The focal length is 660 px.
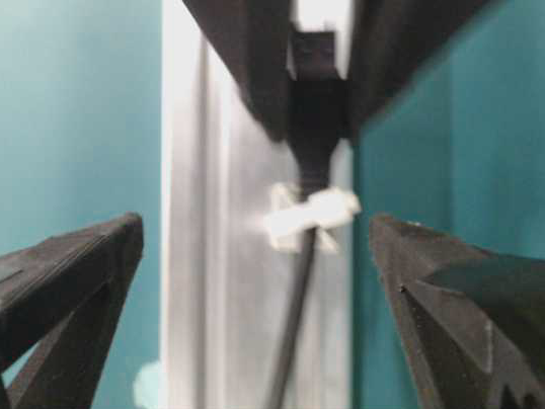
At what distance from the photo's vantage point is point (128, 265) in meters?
0.152

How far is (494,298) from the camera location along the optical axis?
92mm

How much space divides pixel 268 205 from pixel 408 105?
2.54 inches

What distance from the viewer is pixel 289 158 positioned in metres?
0.231

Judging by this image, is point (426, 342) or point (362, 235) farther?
point (362, 235)

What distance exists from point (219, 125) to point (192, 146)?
0.46 inches

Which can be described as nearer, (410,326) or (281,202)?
(410,326)

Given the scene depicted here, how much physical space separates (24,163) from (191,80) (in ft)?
0.215

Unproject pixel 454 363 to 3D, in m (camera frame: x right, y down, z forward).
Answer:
(0.035, 0.031, 0.126)

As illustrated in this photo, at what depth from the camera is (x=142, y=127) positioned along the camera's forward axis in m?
0.234

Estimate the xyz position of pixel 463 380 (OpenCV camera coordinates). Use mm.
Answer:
(36, 33, 124)

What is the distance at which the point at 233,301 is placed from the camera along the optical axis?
0.228 m

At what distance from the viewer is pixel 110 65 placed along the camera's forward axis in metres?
0.233

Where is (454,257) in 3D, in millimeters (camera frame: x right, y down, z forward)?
(32, 9, 116)

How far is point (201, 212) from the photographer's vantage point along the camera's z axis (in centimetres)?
22.9

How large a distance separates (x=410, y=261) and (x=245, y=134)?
115 millimetres

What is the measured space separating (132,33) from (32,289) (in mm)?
156

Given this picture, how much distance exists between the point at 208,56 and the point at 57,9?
0.056 meters

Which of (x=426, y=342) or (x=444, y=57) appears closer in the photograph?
(x=426, y=342)

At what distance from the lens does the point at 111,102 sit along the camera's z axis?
9.18 inches

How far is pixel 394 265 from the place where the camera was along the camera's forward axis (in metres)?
0.142
